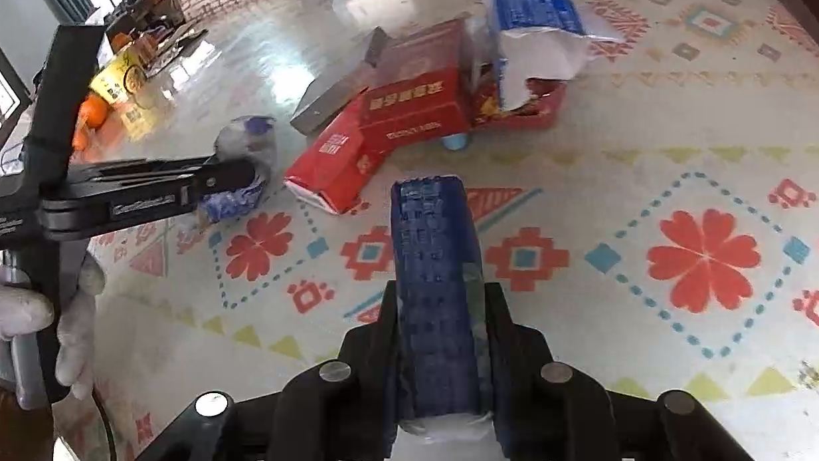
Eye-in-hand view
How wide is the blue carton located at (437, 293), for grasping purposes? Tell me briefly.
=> The blue carton located at (437, 293) is roughly 2.2 cm across.
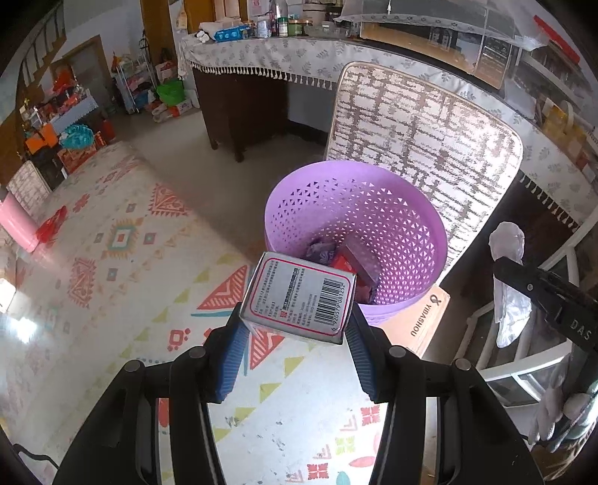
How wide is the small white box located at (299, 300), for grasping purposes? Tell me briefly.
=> The small white box located at (299, 300) is roughly 4.6 cm across.
